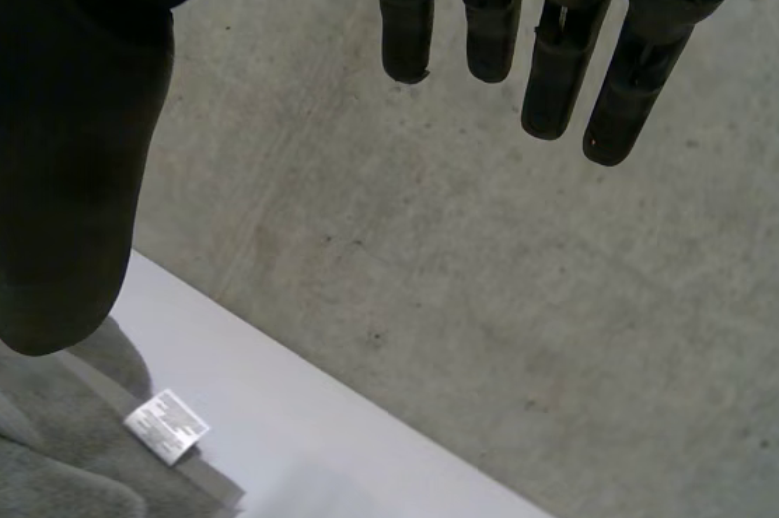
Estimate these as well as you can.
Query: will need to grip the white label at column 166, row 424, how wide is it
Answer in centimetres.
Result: 4.4 cm.
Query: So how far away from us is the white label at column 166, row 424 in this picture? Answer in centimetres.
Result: 38.8 cm.
